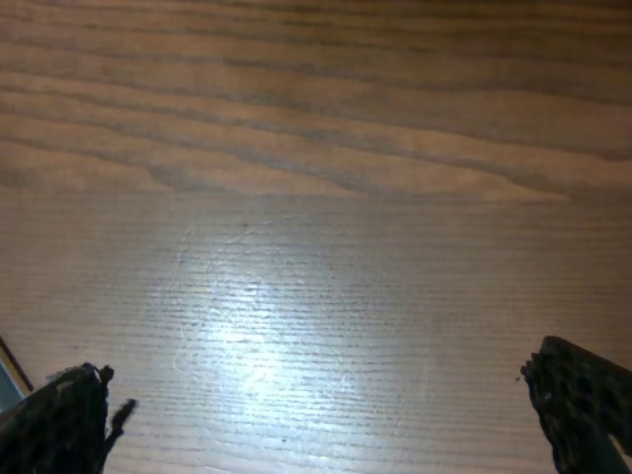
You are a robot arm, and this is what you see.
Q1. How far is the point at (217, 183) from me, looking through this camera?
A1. 0.212 metres

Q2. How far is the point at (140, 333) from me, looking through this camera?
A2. 0.231 metres

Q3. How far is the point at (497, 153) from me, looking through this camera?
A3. 0.209 metres

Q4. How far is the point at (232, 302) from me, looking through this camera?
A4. 0.227 metres

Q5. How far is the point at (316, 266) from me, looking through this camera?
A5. 0.222 metres

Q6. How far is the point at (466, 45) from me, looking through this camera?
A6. 0.198 metres

